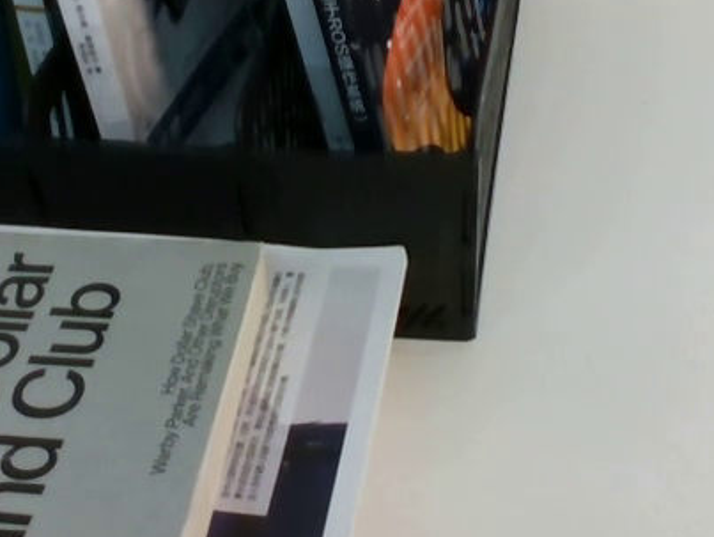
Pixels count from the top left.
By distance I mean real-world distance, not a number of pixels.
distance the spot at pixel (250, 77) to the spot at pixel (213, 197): 2.0 inches
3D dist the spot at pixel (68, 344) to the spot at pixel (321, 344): 3.3 inches
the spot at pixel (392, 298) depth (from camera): 15.0 inches
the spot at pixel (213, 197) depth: 15.1 inches
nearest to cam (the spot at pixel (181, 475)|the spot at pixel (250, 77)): the spot at pixel (181, 475)
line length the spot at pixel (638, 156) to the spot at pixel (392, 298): 6.9 inches
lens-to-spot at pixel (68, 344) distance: 13.6 inches
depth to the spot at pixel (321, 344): 14.4 inches
